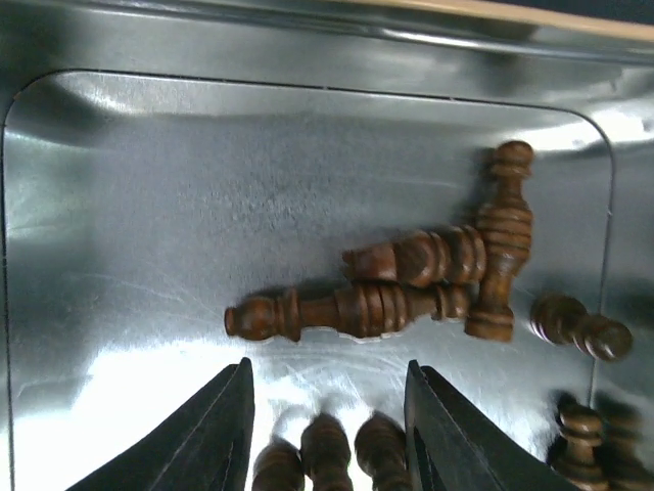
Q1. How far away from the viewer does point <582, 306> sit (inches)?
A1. About 4.8 in from the camera.

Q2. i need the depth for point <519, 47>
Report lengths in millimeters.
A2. Around 78 mm.

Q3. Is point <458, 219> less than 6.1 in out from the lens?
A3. Yes

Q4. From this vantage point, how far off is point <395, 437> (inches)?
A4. Somewhere near 4.9 in.

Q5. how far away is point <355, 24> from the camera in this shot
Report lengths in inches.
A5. The camera is 2.9 in from point <355, 24>.

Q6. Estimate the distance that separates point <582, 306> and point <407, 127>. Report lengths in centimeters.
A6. Somewhere around 7.7 cm.

